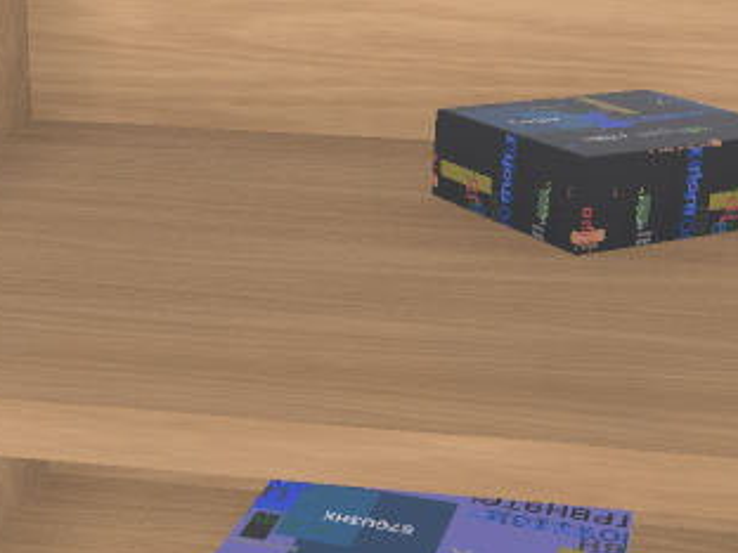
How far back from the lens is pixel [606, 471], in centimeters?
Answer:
26.8 centimetres
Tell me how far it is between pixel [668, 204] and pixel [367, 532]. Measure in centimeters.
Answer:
15.2 centimetres
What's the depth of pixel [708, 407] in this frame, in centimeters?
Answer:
28.7 centimetres
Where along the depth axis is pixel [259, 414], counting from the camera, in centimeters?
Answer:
27.4 centimetres
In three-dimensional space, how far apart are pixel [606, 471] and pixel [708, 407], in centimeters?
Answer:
3.1 centimetres
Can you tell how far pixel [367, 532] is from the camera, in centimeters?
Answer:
46.8 centimetres
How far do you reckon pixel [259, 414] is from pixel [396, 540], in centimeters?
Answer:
20.1 centimetres
